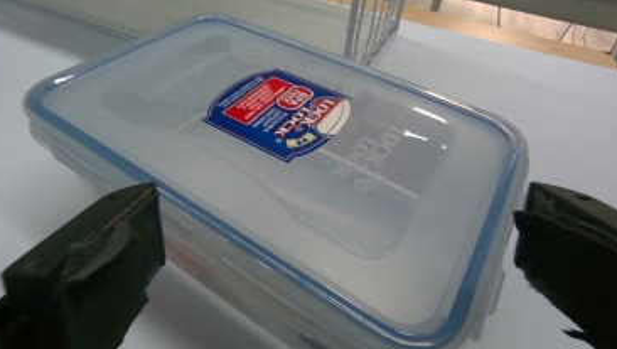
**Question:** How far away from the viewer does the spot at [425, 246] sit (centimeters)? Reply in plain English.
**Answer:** The spot at [425, 246] lies at roughly 11.8 cm from the camera.

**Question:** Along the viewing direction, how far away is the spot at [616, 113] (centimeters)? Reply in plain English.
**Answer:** The distance from the camera to the spot at [616, 113] is 29.2 cm.

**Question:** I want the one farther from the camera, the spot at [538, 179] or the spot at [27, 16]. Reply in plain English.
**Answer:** Of the spot at [538, 179] and the spot at [27, 16], the one with the larger depth is the spot at [27, 16].

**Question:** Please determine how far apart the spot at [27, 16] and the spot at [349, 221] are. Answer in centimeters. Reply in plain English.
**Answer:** A string stretched from the spot at [27, 16] to the spot at [349, 221] would measure 40.4 cm.

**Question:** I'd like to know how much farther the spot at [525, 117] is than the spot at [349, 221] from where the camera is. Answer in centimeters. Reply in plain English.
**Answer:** The depth of the spot at [525, 117] minus the depth of the spot at [349, 221] comes out to 16.3 cm.

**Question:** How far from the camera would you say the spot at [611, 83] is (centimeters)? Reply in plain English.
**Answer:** The spot at [611, 83] appears at a camera distance of 32.3 cm.

